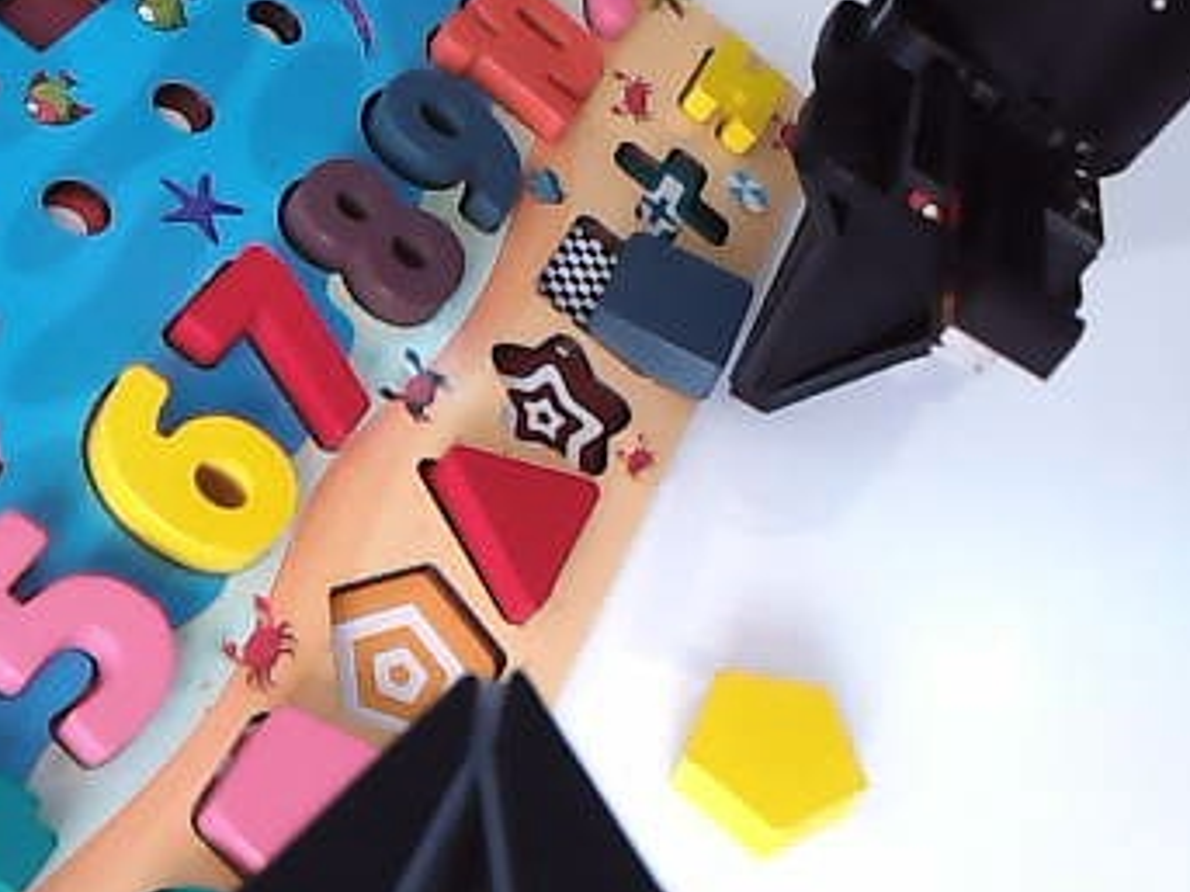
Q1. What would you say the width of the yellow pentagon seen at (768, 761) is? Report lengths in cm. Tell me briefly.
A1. Width-wise, the yellow pentagon seen at (768, 761) comes in at 3.4 centimetres.

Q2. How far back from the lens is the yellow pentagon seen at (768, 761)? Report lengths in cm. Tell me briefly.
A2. The estimated depth of the yellow pentagon seen at (768, 761) from the camera is 30.5 centimetres.

